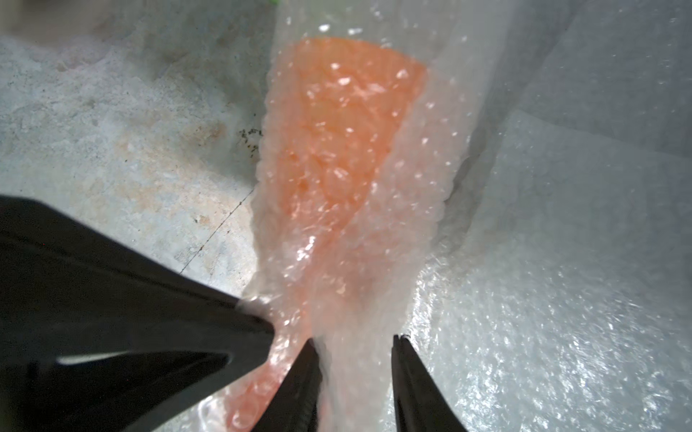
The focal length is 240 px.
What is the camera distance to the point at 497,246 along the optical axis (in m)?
0.16

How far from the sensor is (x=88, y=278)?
0.05 meters

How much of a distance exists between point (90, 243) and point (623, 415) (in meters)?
0.29

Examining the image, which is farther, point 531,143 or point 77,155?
point 77,155

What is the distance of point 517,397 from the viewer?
165mm

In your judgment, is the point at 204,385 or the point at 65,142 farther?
the point at 65,142

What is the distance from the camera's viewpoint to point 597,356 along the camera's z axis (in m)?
0.16

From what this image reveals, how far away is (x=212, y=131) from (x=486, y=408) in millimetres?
264

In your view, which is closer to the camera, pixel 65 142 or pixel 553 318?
pixel 553 318

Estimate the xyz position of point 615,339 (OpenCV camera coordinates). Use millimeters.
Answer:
(170, 75, 156)

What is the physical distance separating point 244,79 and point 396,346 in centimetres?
17.9

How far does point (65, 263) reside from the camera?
0.173ft

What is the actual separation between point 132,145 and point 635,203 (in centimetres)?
34.1

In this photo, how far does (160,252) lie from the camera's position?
0.601 feet

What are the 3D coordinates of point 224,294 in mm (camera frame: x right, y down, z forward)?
(-45, 27, 87)

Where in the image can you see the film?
(337, 123)

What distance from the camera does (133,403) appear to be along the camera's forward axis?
0.07m

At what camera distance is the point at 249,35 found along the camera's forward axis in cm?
16.5
